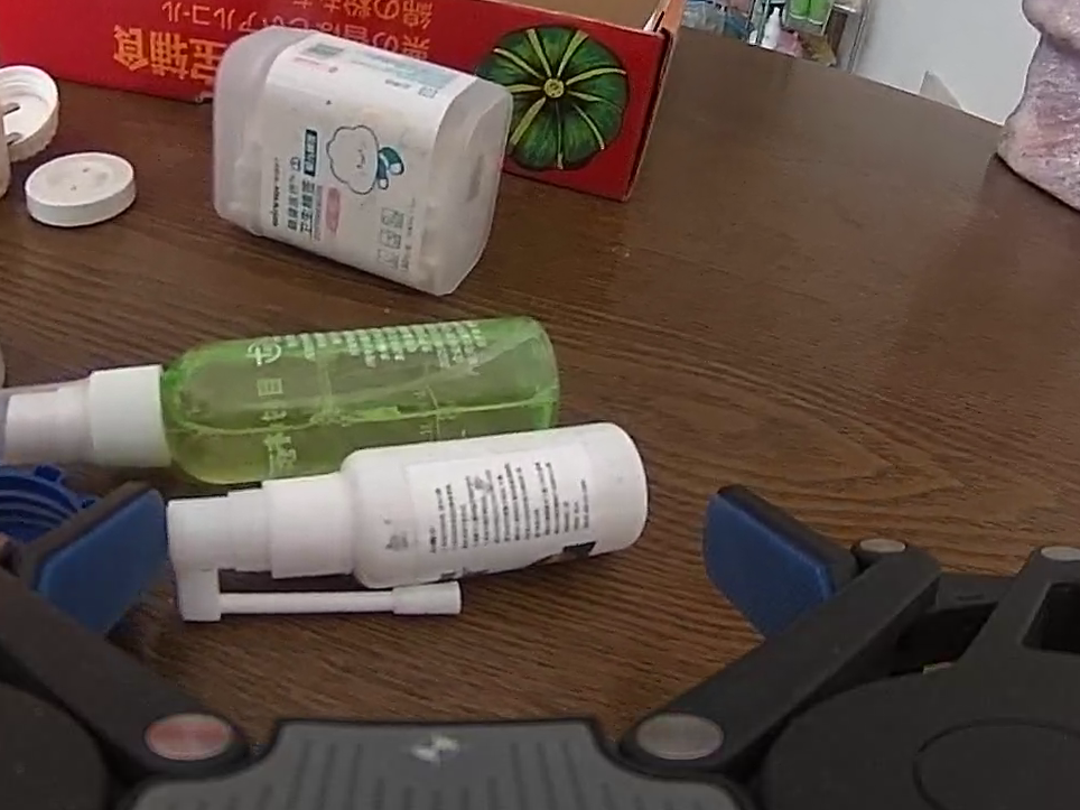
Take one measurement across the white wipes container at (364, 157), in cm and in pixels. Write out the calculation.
Physical size ≈ 6.4 cm
Edge pixels: (323, 254), (383, 51)
Apparent size = √((383 − 323)² + (254 − 51)²) = 212 px
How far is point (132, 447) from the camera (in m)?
0.17
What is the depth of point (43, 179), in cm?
27.1
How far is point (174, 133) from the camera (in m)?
0.33
